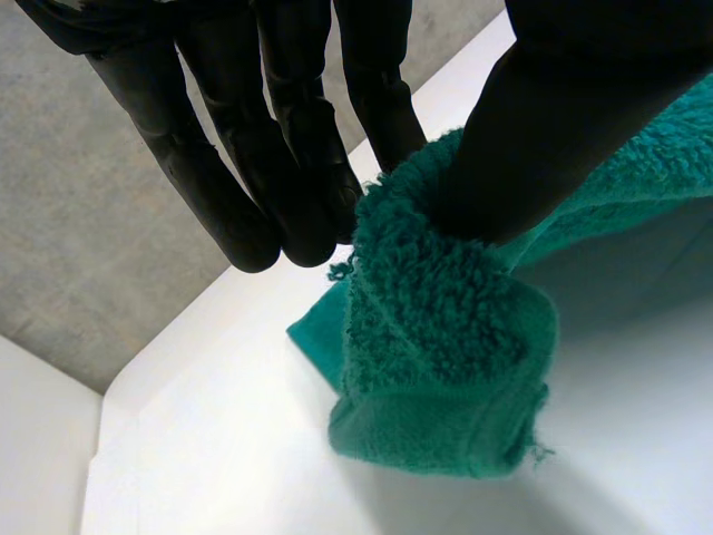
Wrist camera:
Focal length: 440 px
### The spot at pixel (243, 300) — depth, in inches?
23.3

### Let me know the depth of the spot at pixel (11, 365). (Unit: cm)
57.4

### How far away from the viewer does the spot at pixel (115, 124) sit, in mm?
595

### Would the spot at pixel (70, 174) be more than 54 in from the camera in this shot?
No.

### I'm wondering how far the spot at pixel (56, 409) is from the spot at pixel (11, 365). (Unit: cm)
8.6

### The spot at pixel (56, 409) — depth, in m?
0.567

